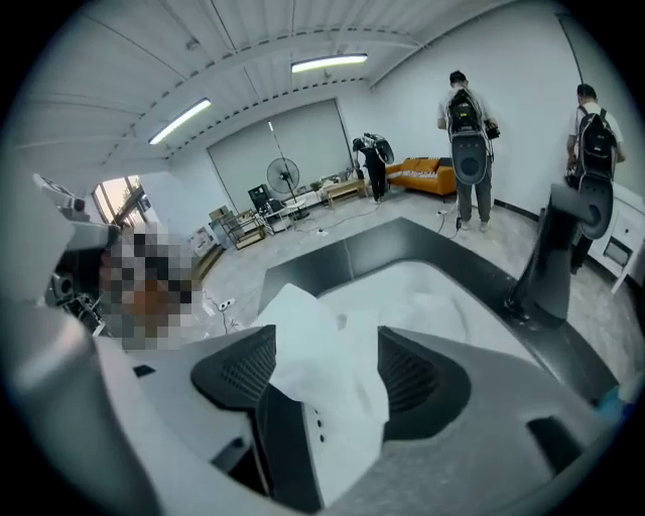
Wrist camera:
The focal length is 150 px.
130 cm: is pixel (x=299, y=244) farther than that from the camera?
a: Yes b: No

a

560 cm: is pixel (x=344, y=141) farther than that from the camera?
a: No b: Yes

a

130 cm: is pixel (x=264, y=209) farther than that from the camera?
a: Yes b: No

a

200 cm: is pixel (x=350, y=159) farther than that from the camera?
a: Yes b: No

a

600 cm: is pixel (x=343, y=209) farther than that from the camera?
a: No b: Yes

a

